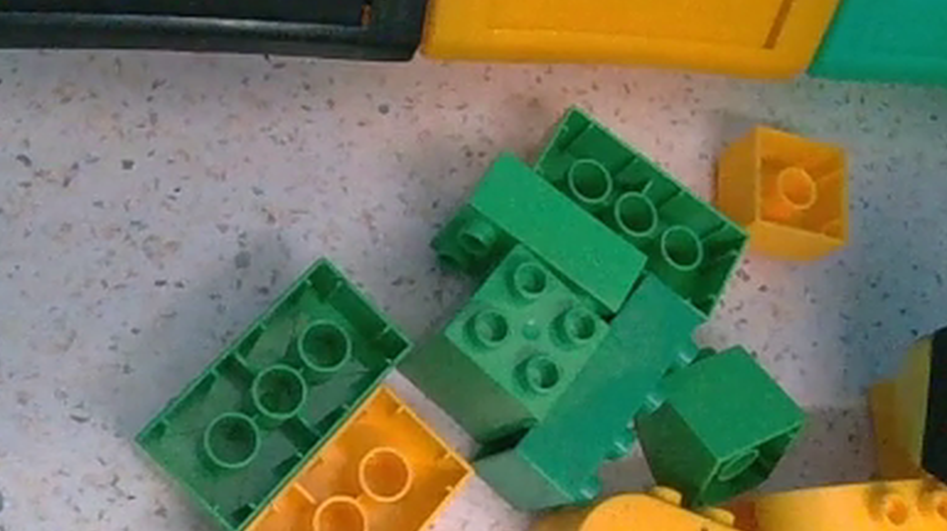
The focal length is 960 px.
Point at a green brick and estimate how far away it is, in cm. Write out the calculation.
Position in the image: (237, 433)
Edges: (185, 485), (368, 303)
Span in pixels = sqrt((368 - 185)^2 + (485 - 303)^2) = 258 px
Real span: about 6.2 cm
Distance = focal length * real span / span in pixels = 960 * 6.2 / 258 = 23.1 cm
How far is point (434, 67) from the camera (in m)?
0.283
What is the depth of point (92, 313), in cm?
24.0
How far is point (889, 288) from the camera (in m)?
0.310
